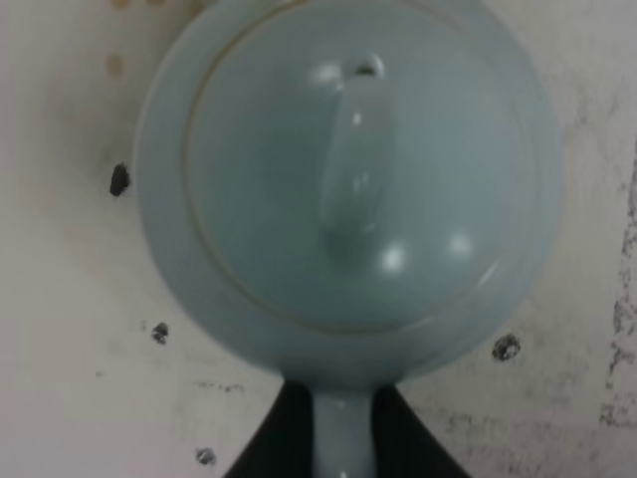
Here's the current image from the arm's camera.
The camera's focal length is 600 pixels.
1. the spot at (60, 330) or the spot at (561, 280) nearer to camera
the spot at (561, 280)
2. the spot at (617, 132) or the spot at (452, 375) nearer to camera
the spot at (617, 132)
3. the spot at (93, 314) or the spot at (606, 453) nearer to camera
the spot at (606, 453)
4. what is distance of the spot at (611, 93) to the camera
In meters, please.
0.172 m
5. Say how far the spot at (606, 453) is from the spot at (611, 93). In meters, please.
0.123 m
6. Please estimate how far the spot at (452, 375) lies from the spot at (617, 132). In meters, please.
0.101 m
